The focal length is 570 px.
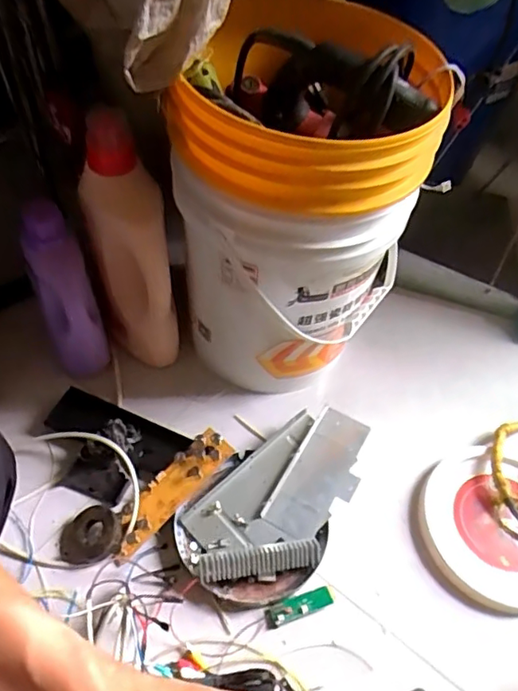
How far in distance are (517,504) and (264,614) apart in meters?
0.385

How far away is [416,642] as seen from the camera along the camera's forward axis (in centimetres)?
70.4

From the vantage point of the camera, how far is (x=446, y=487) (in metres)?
0.812

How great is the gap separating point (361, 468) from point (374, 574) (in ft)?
0.451

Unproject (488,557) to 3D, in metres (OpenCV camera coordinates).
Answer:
(0.305, 0.280, 0.757)

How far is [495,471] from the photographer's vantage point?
804 millimetres

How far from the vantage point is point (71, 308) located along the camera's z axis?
2.558 feet

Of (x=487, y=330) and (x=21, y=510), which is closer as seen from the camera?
(x=21, y=510)

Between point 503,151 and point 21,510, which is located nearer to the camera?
point 21,510

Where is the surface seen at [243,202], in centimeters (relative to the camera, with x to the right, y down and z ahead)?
(-1.6, -14.9, 59.9)

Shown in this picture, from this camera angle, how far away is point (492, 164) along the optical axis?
3.658 feet

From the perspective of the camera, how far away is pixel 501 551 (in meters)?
0.760

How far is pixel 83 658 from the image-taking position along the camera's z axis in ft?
0.953

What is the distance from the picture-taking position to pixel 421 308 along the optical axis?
1.043 metres

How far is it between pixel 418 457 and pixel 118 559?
438 mm

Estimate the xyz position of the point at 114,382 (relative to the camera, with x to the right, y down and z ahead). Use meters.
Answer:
(-0.215, 0.055, 0.858)

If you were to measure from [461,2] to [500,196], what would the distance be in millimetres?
513

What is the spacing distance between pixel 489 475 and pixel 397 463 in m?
0.135

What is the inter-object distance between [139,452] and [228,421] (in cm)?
14.1

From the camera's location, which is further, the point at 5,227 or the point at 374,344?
the point at 374,344

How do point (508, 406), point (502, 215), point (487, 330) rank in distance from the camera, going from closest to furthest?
point (508, 406)
point (487, 330)
point (502, 215)

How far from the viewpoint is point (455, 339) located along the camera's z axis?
1.000 meters

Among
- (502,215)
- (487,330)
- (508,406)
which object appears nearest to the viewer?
(508,406)
